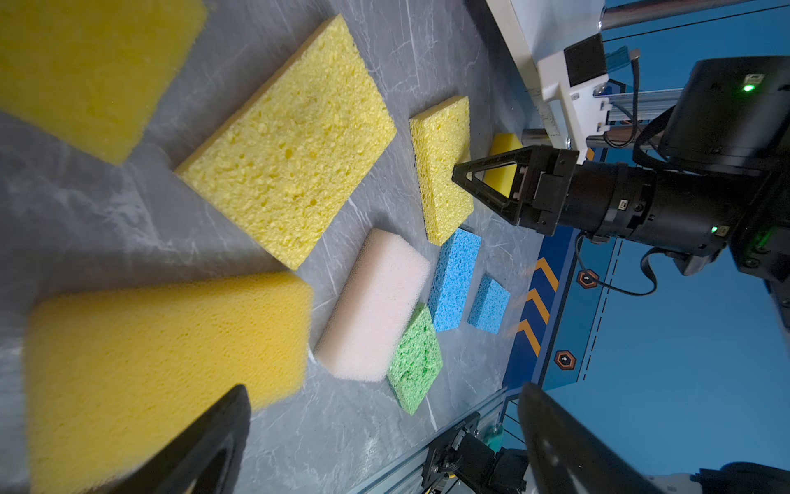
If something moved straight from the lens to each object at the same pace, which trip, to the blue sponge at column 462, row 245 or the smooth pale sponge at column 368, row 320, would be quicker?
The smooth pale sponge
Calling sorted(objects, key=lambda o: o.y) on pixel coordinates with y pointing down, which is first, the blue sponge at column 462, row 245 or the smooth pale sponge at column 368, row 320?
The blue sponge
